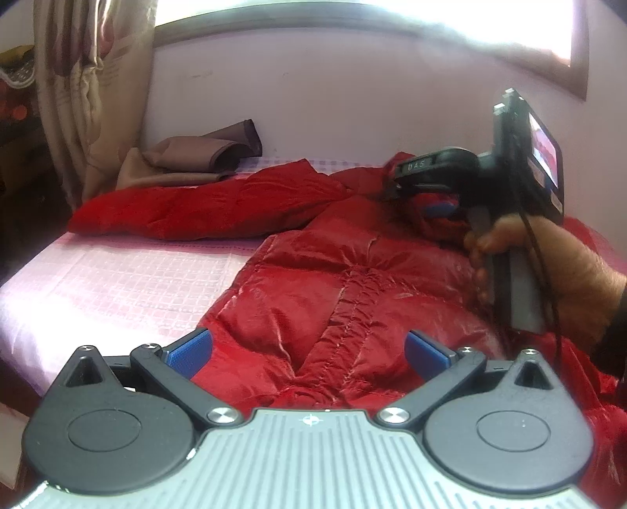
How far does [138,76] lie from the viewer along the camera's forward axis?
0.55 meters

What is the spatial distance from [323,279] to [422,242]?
0.448ft

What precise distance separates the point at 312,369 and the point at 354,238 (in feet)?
0.55

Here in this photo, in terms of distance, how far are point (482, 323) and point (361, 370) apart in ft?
0.41

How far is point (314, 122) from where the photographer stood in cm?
62.2

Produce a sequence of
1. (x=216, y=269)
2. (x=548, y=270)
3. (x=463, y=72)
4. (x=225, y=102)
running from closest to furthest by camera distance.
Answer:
1. (x=548, y=270)
2. (x=216, y=269)
3. (x=463, y=72)
4. (x=225, y=102)

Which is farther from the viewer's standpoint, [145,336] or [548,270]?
[145,336]

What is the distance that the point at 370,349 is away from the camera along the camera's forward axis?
18.0cm

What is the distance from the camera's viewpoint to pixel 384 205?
0.40 meters

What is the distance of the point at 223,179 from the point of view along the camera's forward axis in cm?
55.8

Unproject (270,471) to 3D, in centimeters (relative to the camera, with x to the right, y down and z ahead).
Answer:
(-0.8, 3.9, 4.5)

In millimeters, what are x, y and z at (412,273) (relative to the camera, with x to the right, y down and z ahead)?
(96, 9, 267)

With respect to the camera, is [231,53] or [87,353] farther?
[231,53]

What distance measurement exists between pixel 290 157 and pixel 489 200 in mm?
550

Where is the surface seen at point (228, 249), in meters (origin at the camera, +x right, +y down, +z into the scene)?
(-0.101, -0.016, 0.347)

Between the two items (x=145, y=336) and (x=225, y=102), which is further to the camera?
(x=225, y=102)

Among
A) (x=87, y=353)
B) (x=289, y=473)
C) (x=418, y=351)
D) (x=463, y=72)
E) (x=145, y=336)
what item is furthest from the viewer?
(x=463, y=72)

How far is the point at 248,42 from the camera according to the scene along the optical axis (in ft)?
1.74

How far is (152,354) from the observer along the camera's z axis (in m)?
0.09

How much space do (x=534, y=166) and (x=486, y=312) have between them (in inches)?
5.29

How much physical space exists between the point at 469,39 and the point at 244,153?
0.60m

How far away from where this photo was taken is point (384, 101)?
1.864 ft

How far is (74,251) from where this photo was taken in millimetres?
327
